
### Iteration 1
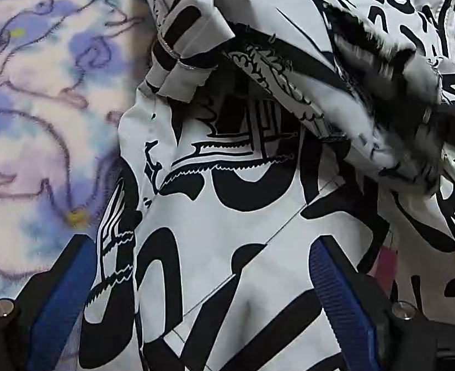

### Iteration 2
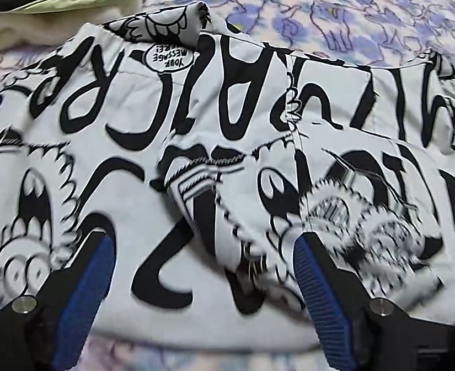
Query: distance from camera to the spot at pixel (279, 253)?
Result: Roughly 21.4 cm.
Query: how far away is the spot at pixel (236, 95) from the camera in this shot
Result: Roughly 29.2 cm.
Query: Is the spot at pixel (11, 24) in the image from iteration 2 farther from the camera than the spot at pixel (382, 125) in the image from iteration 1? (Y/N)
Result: Y.
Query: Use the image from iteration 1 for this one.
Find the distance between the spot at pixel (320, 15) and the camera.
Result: Roughly 16.3 cm.
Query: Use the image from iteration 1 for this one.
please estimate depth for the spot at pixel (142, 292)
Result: Roughly 14.9 cm.
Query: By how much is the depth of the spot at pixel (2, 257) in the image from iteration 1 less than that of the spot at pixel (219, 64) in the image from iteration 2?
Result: 15.4 cm.
